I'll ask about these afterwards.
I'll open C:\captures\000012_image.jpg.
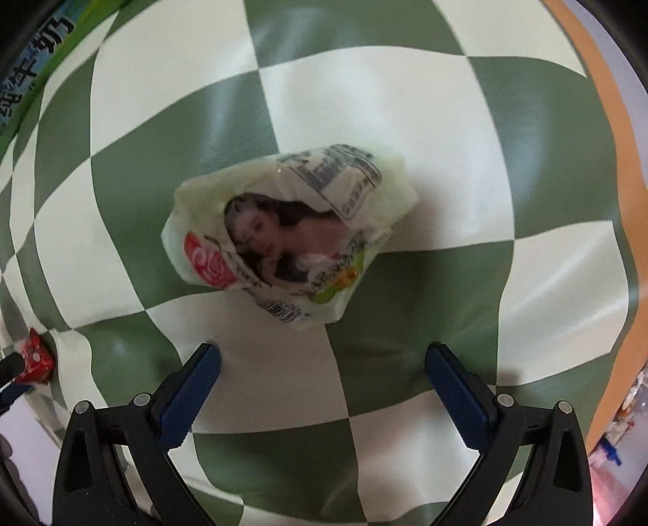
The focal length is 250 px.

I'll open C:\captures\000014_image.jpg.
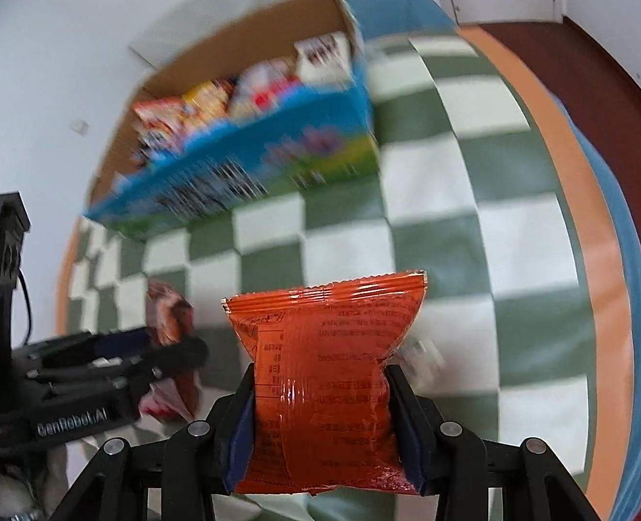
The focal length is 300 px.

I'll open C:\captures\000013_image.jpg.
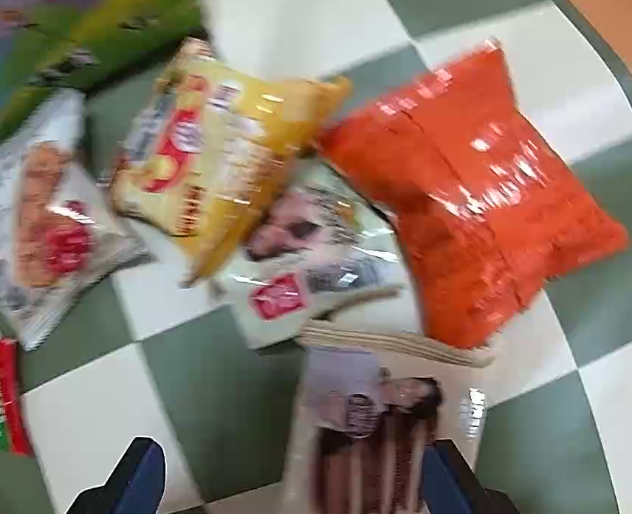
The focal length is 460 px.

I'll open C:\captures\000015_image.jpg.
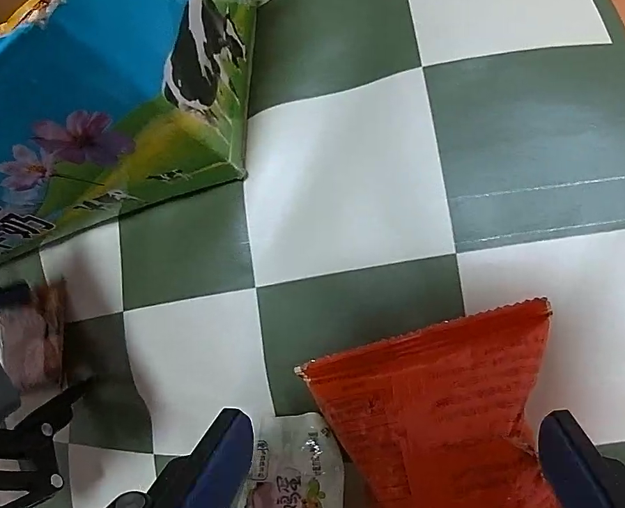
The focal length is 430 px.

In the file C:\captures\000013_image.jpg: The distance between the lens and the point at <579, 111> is 0.171 meters.
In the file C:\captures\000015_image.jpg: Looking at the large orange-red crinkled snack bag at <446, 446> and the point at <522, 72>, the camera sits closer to the large orange-red crinkled snack bag at <446, 446>.
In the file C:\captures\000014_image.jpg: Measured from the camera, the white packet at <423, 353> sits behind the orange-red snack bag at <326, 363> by 0.122 meters.
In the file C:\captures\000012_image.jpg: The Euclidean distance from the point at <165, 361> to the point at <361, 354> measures 0.099 meters.
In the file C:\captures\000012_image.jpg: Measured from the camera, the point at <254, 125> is 0.074 meters away.
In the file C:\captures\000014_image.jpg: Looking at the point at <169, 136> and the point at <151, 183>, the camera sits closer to the point at <151, 183>.
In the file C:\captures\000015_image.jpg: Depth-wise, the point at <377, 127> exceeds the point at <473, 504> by 0.054 meters.
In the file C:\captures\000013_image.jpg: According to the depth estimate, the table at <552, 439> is 0.153 meters from the camera.
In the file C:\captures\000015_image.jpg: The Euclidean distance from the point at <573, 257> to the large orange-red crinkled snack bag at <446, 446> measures 0.077 meters.
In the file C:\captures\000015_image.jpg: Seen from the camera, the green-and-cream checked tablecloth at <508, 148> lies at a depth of 0.139 meters.
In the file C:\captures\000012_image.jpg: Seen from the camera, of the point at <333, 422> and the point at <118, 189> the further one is the point at <333, 422>.
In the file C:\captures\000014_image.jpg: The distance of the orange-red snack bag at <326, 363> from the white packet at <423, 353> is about 0.150 meters.
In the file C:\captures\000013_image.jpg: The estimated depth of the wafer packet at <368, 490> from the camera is 0.147 meters.
